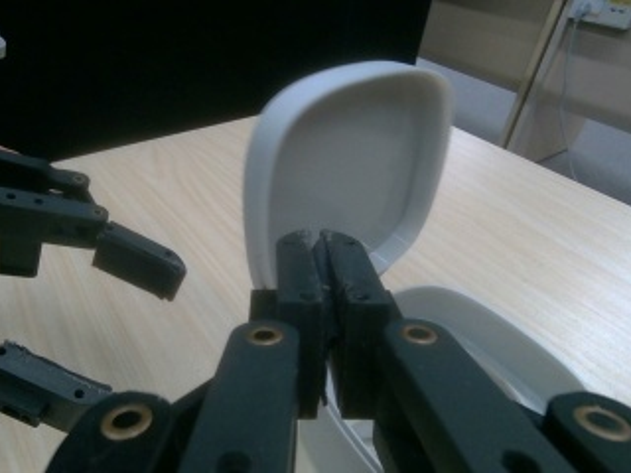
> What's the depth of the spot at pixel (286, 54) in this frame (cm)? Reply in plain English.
80.9 cm from the camera.
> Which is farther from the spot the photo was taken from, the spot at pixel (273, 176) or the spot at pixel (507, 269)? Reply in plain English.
The spot at pixel (507, 269) is the more distant one.
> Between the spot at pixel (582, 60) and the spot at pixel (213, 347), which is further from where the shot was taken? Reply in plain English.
The spot at pixel (582, 60) is the more distant one.
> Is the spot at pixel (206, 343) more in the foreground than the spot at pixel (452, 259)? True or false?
True.
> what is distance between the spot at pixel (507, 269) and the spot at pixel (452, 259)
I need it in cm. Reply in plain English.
Close to 4.1 cm.
